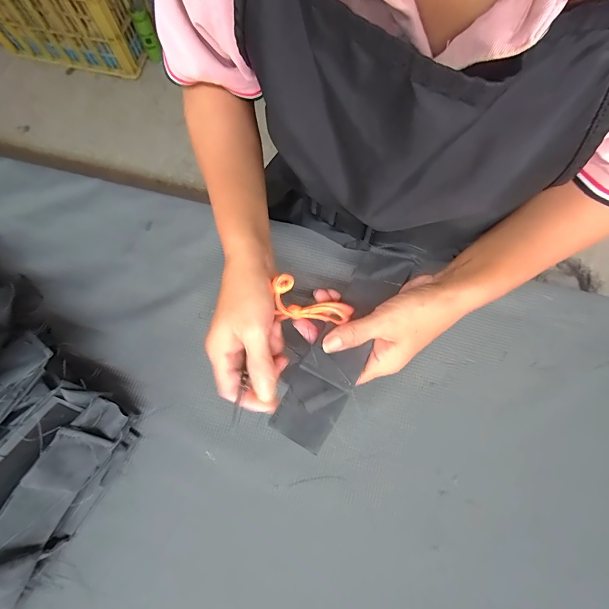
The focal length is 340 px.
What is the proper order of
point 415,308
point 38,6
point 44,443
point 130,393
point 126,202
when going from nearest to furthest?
point 415,308
point 44,443
point 130,393
point 126,202
point 38,6

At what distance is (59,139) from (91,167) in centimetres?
22.6

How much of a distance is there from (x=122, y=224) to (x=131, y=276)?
68 mm

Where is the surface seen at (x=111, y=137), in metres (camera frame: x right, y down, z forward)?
(-0.787, -0.683, 1.379)

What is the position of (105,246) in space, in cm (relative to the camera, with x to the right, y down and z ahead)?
(-23.3, -6.8, 39.5)

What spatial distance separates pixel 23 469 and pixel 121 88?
1624mm

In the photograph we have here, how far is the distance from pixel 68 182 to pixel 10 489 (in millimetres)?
344

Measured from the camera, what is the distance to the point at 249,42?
0.209m

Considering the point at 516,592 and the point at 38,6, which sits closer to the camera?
the point at 516,592

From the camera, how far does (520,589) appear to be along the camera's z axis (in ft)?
0.993

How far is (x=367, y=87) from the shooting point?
166 millimetres

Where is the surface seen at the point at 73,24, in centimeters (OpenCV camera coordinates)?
(-85.0, -103.0, 124.2)

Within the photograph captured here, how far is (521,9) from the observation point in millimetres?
133

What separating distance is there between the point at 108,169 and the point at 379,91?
1.502 metres

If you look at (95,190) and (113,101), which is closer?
(95,190)

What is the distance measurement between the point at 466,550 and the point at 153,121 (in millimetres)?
1605

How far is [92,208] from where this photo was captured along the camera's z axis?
412 millimetres

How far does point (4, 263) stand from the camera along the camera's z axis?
38.1cm

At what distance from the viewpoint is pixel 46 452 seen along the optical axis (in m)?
0.280

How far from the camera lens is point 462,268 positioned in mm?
269

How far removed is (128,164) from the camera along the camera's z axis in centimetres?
134.2

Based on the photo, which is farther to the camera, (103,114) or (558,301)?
(103,114)

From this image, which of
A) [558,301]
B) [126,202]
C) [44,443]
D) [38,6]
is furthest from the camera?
[38,6]
